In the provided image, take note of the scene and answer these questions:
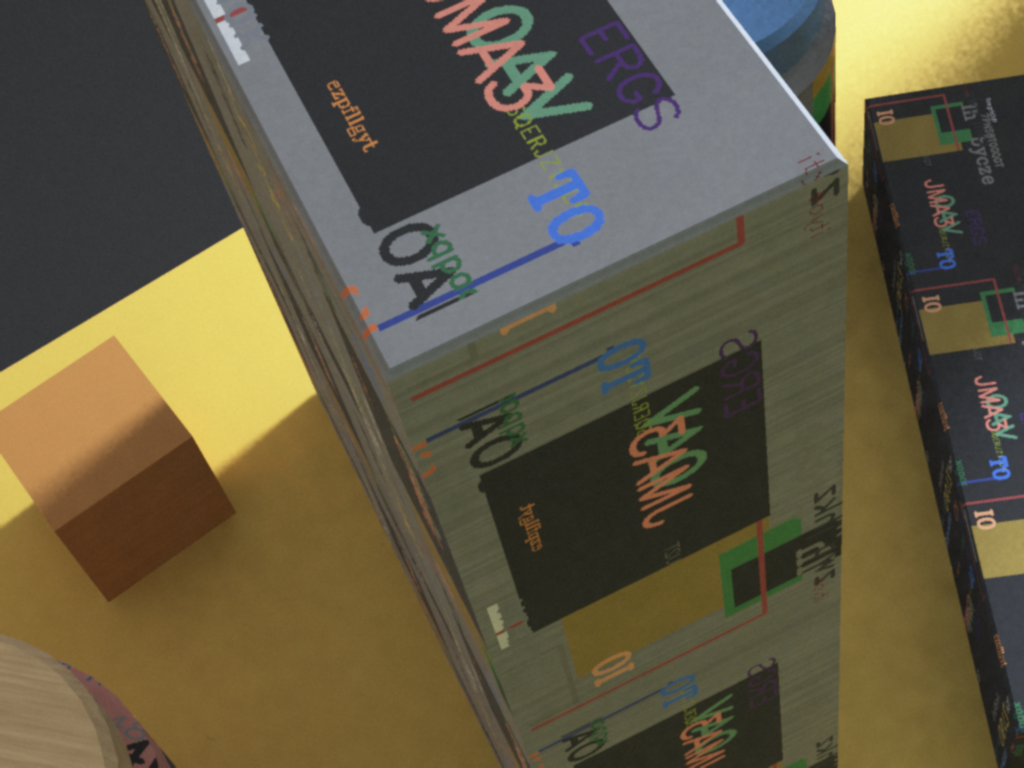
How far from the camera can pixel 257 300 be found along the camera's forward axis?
539 millimetres

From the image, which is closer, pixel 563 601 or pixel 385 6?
pixel 385 6

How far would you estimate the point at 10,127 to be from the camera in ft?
6.198

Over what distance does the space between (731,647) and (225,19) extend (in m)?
0.116

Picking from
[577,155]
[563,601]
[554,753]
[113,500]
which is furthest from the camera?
[113,500]

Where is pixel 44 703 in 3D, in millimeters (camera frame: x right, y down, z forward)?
(-88, 60, 346)

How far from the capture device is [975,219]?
47.1 cm

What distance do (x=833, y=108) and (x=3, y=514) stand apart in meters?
0.252

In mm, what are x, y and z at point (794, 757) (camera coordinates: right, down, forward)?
(48, 63, 309)

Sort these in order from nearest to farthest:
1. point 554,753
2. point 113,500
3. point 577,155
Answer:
point 577,155 → point 554,753 → point 113,500

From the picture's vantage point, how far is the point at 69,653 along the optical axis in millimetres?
485

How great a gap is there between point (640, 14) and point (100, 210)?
167.6cm

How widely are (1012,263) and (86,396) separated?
0.240m

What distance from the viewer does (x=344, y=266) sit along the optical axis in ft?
0.598

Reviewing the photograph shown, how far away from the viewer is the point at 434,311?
178 millimetres

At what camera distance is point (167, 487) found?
474 mm

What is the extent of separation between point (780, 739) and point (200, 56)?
0.144m

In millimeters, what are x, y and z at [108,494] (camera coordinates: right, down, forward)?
(-102, 28, 461)

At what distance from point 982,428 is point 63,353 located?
10.44 inches

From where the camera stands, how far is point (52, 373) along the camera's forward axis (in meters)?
0.535

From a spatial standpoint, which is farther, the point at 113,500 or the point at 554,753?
the point at 113,500

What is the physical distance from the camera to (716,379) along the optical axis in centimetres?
20.2

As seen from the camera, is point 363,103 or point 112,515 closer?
point 363,103
